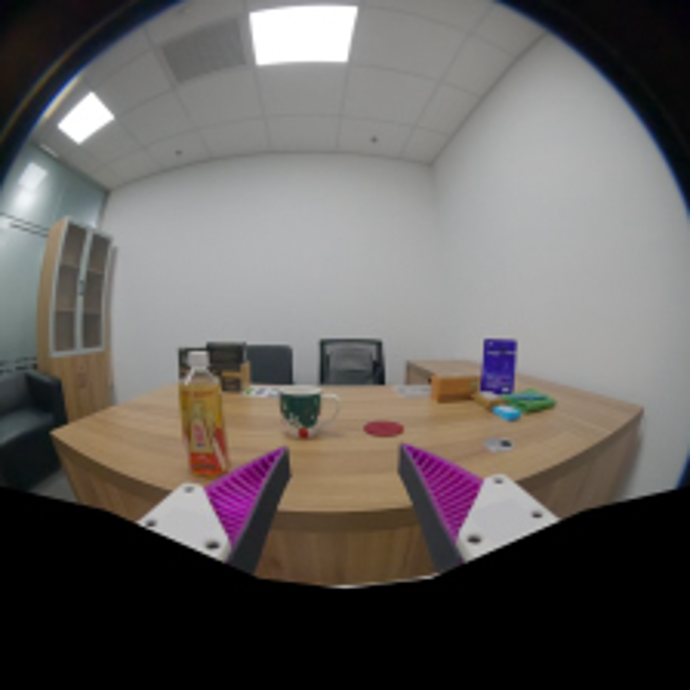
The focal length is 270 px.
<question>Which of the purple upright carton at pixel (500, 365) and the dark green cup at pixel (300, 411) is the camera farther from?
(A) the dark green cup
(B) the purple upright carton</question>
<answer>(B) the purple upright carton</answer>
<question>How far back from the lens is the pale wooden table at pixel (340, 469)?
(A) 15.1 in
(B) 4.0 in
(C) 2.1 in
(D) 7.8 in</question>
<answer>(A) 15.1 in</answer>
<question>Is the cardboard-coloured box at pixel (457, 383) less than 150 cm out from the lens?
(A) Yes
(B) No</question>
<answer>(A) Yes</answer>
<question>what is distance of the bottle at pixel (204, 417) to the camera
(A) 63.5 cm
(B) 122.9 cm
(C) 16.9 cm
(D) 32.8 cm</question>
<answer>(D) 32.8 cm</answer>
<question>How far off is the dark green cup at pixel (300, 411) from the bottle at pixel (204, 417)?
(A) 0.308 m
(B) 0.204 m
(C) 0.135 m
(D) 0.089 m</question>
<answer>(B) 0.204 m</answer>
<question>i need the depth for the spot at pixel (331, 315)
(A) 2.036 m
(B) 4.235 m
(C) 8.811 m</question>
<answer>(A) 2.036 m</answer>
